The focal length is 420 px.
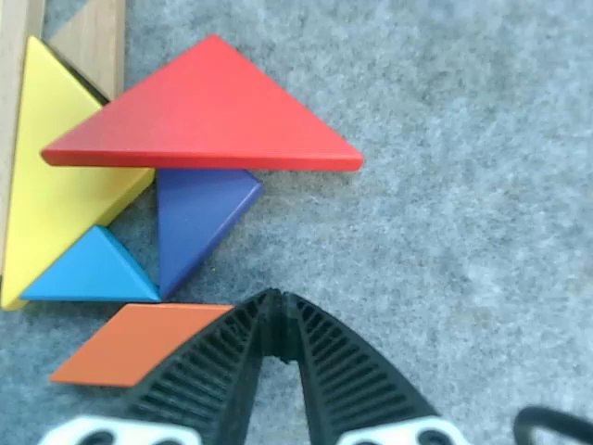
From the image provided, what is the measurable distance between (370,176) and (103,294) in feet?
0.307

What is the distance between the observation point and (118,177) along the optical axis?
0.449ft

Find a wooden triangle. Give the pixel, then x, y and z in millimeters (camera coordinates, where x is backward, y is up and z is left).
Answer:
[93, 38], at (-145, 64, 74)

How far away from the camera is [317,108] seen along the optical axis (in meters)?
0.145

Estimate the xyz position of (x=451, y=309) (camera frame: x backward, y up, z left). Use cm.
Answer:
(-13.4, -2.8, -4.6)

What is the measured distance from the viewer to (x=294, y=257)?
13.9cm

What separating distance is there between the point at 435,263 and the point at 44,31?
16.5cm

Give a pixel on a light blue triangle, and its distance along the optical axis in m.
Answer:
(88, 273), 0.133 m

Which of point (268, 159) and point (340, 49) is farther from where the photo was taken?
point (340, 49)

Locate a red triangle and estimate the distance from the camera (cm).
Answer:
(209, 112), 13.0 cm

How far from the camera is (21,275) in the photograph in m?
0.134

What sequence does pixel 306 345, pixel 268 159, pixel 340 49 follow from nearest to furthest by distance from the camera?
pixel 306 345 < pixel 268 159 < pixel 340 49

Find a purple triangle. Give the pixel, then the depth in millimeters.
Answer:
(194,217), 132 millimeters

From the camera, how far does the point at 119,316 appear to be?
12.9 centimetres

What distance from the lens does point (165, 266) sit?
13.1 cm

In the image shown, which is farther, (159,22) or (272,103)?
(159,22)

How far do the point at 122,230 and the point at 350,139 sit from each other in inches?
3.30

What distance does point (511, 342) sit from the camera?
0.131 m

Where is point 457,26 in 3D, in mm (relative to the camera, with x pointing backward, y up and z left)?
(-146, 68, -52)

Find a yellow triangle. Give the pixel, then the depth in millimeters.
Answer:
(51, 176), 139 millimeters

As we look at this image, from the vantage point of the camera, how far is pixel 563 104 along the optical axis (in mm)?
140

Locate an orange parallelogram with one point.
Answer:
[135, 342]
